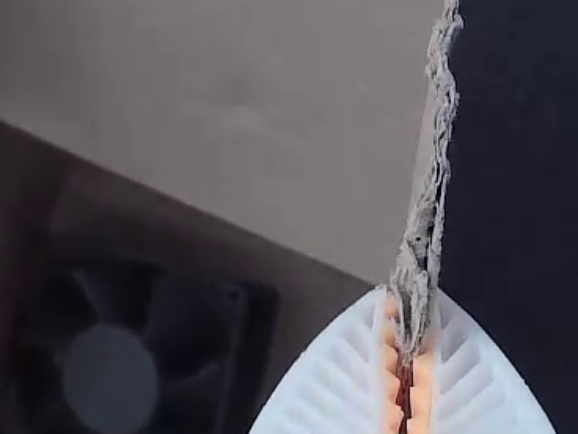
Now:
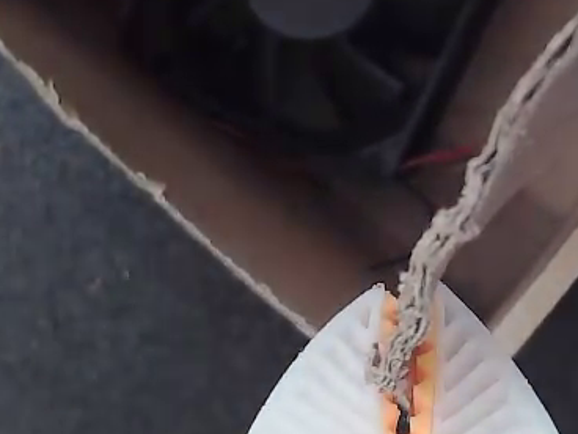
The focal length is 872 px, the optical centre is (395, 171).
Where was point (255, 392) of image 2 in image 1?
out of view
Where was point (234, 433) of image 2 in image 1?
out of view
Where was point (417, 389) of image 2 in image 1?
moved
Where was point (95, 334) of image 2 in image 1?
out of view
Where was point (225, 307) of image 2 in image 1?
out of view
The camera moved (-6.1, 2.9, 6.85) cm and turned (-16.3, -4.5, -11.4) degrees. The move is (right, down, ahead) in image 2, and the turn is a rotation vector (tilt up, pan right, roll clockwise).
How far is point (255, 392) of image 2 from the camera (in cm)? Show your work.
Same point in image 1: out of view, so can't triangulate
Depth by eye ≈ 27.1 cm
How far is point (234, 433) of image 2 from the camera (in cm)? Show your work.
Same point in image 1: out of view, so can't triangulate
Depth by eye ≈ 27.4 cm
